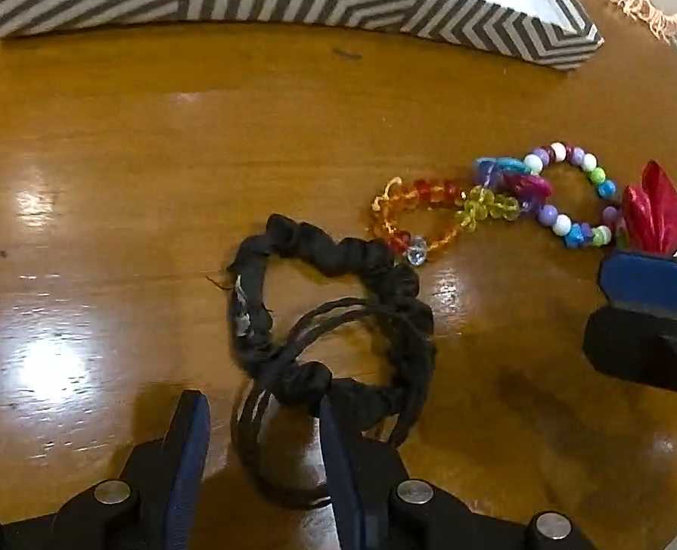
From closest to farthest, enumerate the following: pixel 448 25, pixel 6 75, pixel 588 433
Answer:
pixel 6 75 < pixel 588 433 < pixel 448 25

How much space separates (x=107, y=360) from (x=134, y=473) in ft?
0.163

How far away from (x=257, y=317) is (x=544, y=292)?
126mm

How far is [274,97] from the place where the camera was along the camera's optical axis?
0.549 feet

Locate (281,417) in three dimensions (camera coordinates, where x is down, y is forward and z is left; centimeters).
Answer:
(4.3, 13.3, 1.6)

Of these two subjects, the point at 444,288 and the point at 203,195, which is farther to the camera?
the point at 444,288

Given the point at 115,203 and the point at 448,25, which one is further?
the point at 448,25

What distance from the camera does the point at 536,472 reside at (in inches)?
6.37

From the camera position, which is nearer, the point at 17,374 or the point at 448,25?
the point at 17,374

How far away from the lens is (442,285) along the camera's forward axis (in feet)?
0.552

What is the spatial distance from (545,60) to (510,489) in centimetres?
23.7

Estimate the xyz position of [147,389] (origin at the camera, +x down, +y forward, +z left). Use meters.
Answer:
(0.033, 0.121, 0.054)

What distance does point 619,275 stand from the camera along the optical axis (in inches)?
5.52

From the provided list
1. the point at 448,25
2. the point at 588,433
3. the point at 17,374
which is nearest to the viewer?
the point at 17,374

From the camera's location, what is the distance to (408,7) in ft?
0.604

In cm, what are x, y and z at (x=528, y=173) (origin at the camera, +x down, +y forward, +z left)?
(-4.1, 17.8, -7.9)

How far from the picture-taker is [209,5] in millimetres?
156

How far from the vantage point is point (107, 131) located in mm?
139

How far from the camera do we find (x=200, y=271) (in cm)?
13.7

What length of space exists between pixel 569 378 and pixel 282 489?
13.1cm

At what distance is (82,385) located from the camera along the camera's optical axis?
0.114 m

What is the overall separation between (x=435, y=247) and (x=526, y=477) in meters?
0.097

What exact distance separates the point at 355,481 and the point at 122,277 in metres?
0.090
